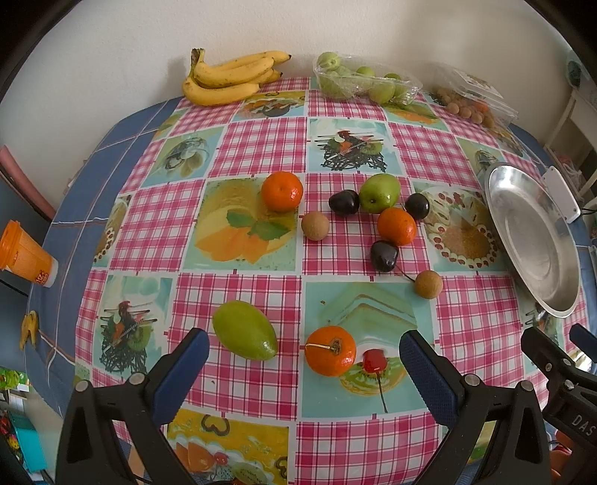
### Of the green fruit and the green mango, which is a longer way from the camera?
The more distant is the green fruit.

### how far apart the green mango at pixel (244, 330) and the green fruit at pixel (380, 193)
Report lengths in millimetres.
roughly 163mm

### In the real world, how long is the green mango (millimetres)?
I'd say 55mm.

